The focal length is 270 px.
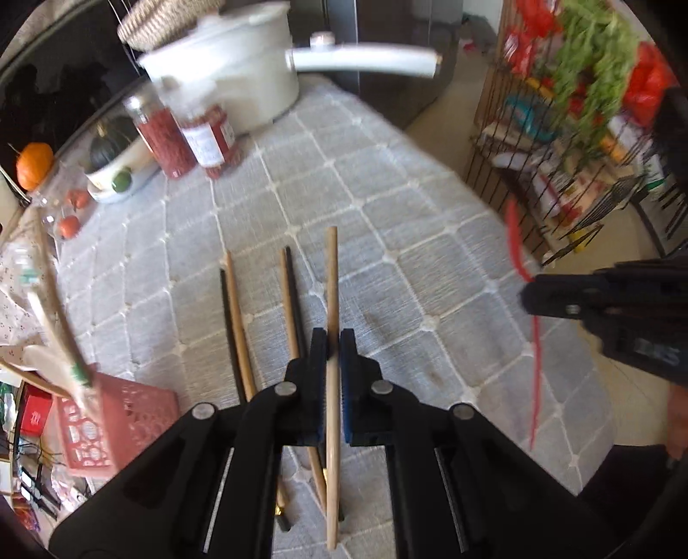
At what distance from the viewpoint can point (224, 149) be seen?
0.903 feet

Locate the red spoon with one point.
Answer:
(514, 241)

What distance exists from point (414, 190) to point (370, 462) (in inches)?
10.34

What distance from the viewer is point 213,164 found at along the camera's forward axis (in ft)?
0.936

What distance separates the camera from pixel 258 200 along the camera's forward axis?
0.282 meters

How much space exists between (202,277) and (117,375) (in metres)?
0.155

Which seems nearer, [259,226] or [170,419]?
[170,419]

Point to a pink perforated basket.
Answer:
[112, 422]

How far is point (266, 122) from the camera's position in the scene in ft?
1.146

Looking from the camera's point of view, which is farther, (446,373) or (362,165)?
(362,165)

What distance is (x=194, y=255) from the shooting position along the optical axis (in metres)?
0.257

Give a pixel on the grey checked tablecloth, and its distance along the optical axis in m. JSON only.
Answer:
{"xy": [387, 194], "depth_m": 0.269}

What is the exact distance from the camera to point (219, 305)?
22.9 cm

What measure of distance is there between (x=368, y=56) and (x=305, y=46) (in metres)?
0.093

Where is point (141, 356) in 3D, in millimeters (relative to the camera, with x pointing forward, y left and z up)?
(209, 196, -88)

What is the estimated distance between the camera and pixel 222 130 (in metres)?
0.255

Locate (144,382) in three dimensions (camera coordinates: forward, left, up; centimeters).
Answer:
(19.7, 18.7, -11.1)

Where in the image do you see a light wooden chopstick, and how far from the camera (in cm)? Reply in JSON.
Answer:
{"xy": [331, 301], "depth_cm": 14.6}

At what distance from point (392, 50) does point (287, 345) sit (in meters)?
0.374

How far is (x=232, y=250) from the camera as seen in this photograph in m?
0.255

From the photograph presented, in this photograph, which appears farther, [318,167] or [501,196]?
[501,196]
